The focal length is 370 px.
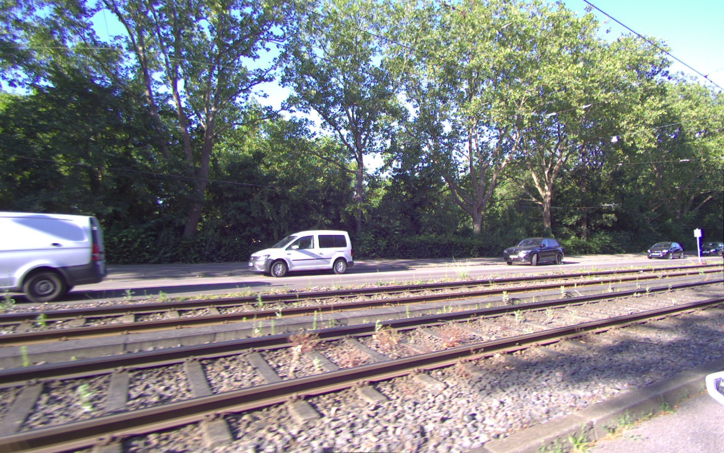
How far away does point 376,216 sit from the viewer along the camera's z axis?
2408 cm

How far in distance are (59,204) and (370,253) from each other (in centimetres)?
1546

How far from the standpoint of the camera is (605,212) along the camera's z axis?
120ft

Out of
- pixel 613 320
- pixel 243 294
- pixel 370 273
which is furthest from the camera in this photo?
pixel 370 273

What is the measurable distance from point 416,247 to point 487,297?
17322mm

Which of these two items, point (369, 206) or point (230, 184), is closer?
point (230, 184)

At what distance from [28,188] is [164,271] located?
7.06m

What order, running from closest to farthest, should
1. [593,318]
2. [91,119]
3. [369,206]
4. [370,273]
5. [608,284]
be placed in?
1. [593,318]
2. [608,284]
3. [370,273]
4. [91,119]
5. [369,206]

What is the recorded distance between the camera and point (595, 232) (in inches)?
1459

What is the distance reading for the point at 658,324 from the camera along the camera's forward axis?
6.31 meters

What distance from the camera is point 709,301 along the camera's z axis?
8.34 m

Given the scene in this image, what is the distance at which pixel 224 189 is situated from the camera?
19523 millimetres

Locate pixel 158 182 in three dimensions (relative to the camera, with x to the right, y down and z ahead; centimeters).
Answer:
(-912, -198, 1642)

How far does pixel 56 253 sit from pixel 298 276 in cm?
703

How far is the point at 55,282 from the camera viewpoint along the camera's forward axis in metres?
8.11

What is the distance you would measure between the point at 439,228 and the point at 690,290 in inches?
698

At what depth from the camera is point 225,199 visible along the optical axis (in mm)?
21012

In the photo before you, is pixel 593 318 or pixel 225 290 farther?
pixel 225 290

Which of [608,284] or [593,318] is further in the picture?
[608,284]

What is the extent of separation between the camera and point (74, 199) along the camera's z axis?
15.3 meters

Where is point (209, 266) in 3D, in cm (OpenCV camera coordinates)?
(-667, 152, 1590)

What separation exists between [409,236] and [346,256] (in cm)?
981

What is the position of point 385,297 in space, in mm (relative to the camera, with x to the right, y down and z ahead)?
(488, 1521, 8618)
